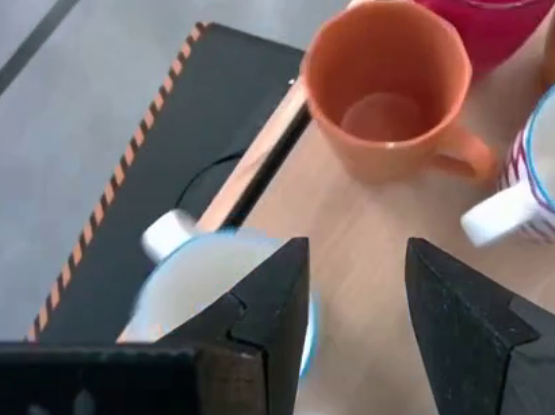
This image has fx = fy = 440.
Which vertical direction in the frame gets the orange mug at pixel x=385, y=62 over to the handle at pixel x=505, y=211?
[a] up [b] down
b
Imagine someone sliding the handle over to the orange mug. Right or left, in the image?
[a] left [b] right
a
At a 2.8 cm opening, is the handle narrow enough for the gripper fingers?
[a] Yes [b] No
a
